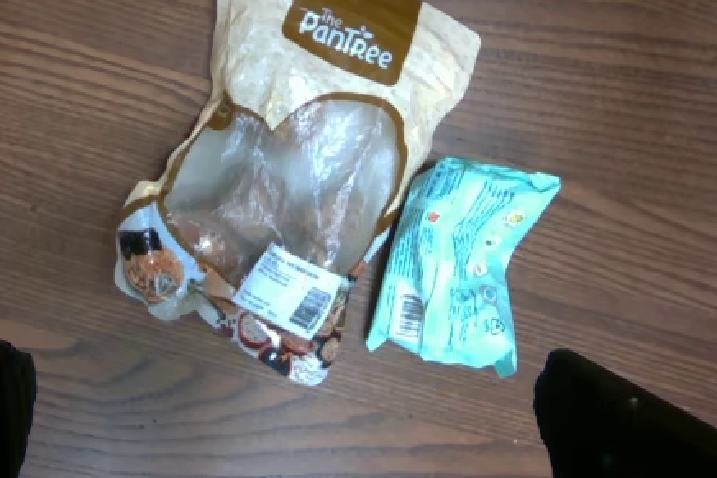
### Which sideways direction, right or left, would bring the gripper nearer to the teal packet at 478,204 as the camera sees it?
right

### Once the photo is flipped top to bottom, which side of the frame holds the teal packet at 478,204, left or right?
right

